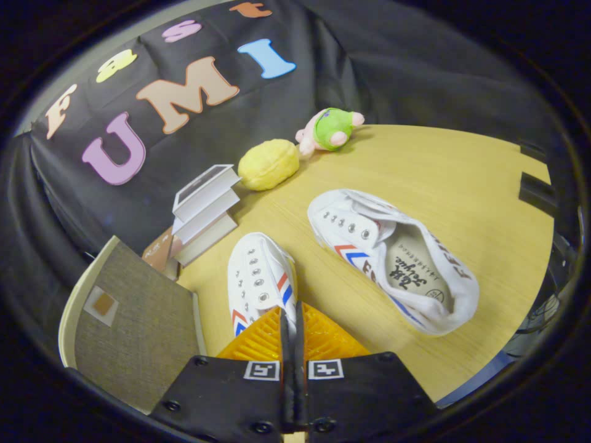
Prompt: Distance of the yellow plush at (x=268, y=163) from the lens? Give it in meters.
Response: 0.437 m

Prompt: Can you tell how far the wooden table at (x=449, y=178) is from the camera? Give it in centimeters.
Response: 23.0 cm

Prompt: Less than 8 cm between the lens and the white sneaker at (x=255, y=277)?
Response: no

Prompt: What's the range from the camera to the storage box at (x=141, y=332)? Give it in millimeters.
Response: 130 mm

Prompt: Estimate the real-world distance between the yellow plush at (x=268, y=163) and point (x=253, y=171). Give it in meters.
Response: 0.040 m

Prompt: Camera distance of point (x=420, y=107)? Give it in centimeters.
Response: 66.2 cm

